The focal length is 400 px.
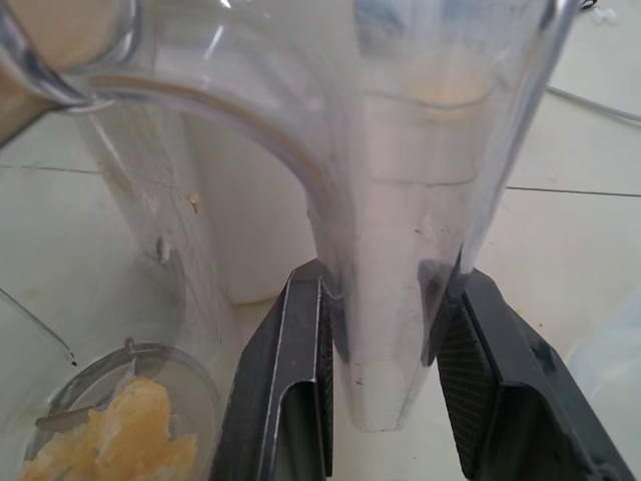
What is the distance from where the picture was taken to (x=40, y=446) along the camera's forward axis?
0.127m

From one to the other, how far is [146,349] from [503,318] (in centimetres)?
12.8

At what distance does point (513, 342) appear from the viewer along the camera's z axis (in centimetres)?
6.4

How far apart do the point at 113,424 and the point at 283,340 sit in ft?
0.333

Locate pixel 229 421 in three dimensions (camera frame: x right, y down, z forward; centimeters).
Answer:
(-1.2, 2.6, 5.7)

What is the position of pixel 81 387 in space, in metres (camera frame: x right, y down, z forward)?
(-0.089, 0.056, 0.149)

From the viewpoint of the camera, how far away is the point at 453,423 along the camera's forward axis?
0.246 feet

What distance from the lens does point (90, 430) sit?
0.128m

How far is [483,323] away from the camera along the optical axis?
0.067 metres

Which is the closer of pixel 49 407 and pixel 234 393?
pixel 234 393

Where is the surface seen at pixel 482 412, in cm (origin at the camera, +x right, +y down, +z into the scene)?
(2.7, 2.7, 6.3)

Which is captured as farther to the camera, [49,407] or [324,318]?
[49,407]

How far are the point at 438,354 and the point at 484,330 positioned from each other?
0.053 ft

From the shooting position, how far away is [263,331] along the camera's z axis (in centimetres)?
6.7

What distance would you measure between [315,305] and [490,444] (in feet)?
0.119

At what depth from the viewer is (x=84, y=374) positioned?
0.151 meters

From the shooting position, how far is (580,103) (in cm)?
32.3

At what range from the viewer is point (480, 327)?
66 millimetres

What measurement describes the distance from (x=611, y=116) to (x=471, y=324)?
0.339 meters

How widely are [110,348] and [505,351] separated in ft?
0.476
